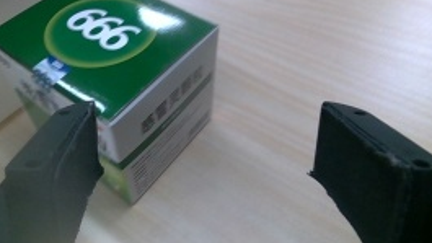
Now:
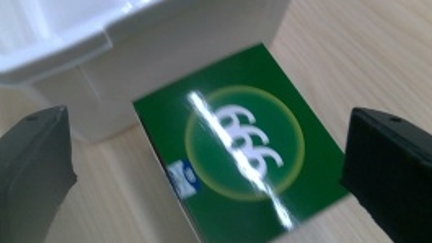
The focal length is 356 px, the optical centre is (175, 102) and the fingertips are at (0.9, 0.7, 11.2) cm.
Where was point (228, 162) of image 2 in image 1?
[90, 44]
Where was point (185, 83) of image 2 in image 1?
[33, 9]
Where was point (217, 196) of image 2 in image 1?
[88, 69]
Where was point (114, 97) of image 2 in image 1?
out of view
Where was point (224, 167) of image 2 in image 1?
[87, 47]
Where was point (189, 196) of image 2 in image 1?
[61, 78]
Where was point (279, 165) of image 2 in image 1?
[137, 32]
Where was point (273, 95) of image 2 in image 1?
out of view
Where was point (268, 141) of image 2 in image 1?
[123, 21]
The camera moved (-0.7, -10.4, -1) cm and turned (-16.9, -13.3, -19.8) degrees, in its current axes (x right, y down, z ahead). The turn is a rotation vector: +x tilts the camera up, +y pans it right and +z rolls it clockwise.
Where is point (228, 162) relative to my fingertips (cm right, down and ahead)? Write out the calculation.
In image 1: (90, 44)
Lens distortion: small
Corrected for the turn = (90, 44) rotated by (16.9, 13.3, 19.8) degrees = (214, -82)
Parallax in y = -82 - 162 = -244 px
Pixels from centre = -82 - 102 = -184 px
Depth = (focal length × move down - pixels from centre × move ahead) / parallax = (356 × (-10.4) - (-184) × (-1)) / (-244) = (-3702.4 - 184) / (-244) = -3886.4 / (-244) = 15.9 cm
Right of the camera = (x - centre x) × depth / focal length = (228 - 175) × 15.9 / 356 = 2.4 cm
Down from the camera = (y - centre y) × depth / focal length = (162 - 102) × 15.9 / 356 = 2.7 cm
Offset = (right, down, depth) - fingertips = (2.4, 2.7, 15.9) - (0.9, 0.7, 11.2) = (1.5, 2.0, 4.7) cm
Would the fingertips close on that exact spot? no
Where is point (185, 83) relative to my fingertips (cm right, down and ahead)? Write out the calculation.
In image 1: (33, 9)
Lens distortion: small
Corrected for the turn = (33, 9) rotated by (16.9, 13.3, 19.8) degrees = (169, -140)
Parallax in y = -140 - 83 = -223 px
Pixels from centre = -140 - 102 = -242 px
Depth = (focal length × move down - pixels from centre × move ahead) / parallax = (356 × (-10.4) - (-242) × (-1)) / (-223) = (-3702.4 - 242) / (-223) = -3944.4 / (-223) = 17.7 cm
Right of the camera = (x - centre x) × depth / focal length = (185 - 175) × 17.7 / 356 = 0.5 cm
Down from the camera = (y - centre y) × depth / focal length = (83 - 102) × 17.7 / 356 = -0.9 cm
Offset = (right, down, depth) - fingertips = (0.5, -0.9, 17.7) - (0.9, 0.7, 11.2) = (-0.4, -1.6, 6.5) cm
Would the fingertips close on that exact spot? no
